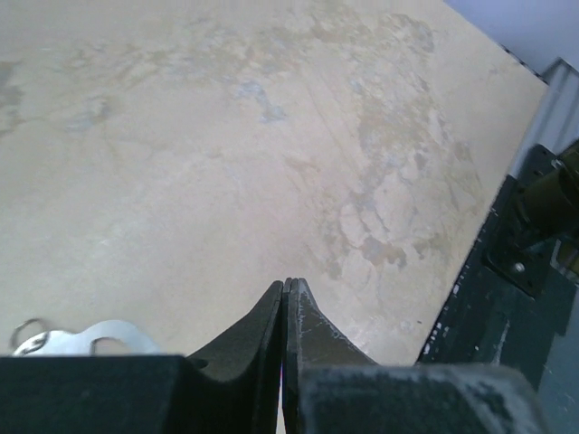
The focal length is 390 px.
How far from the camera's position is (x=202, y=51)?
404 mm

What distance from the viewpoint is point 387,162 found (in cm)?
41.0

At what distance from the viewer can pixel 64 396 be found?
0.032m

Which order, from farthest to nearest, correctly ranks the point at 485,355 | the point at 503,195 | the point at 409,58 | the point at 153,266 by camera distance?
the point at 409,58
the point at 503,195
the point at 485,355
the point at 153,266

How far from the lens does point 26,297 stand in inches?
11.04

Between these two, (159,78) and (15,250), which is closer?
(15,250)

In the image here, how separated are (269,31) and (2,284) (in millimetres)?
351

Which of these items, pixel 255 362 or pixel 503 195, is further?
pixel 503 195

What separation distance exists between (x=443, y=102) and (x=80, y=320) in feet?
1.455

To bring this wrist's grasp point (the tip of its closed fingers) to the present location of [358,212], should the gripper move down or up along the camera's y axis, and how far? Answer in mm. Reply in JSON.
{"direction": "up", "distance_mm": 30}

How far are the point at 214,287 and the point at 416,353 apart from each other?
0.608 ft

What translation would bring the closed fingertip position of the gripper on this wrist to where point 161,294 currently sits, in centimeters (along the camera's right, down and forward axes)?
(-9.8, 3.4, 15.5)

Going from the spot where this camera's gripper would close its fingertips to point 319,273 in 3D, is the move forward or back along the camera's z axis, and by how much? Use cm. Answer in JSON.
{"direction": "forward", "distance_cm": 19.4}

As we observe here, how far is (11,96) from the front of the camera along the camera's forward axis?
33.5 cm

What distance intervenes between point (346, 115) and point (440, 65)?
0.578 feet

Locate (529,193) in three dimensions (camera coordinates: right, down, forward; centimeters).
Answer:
(25.6, -2.6, 39.7)

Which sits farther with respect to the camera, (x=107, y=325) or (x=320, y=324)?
(x=107, y=325)

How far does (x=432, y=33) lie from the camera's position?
0.519 m

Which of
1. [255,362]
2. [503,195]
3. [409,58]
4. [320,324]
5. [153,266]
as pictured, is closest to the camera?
[255,362]

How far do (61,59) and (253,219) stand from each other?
0.227 m

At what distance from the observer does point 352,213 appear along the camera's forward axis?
0.374 m

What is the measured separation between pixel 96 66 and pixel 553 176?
451mm

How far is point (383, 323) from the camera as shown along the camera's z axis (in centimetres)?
34.0

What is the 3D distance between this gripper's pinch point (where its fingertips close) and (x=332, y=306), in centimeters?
19.6

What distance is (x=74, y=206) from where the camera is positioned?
1.025ft

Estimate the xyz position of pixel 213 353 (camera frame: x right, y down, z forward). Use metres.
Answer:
(-0.015, 0.028, 0.080)

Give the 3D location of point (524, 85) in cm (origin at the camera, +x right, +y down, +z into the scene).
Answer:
(33.3, -18.7, 53.0)
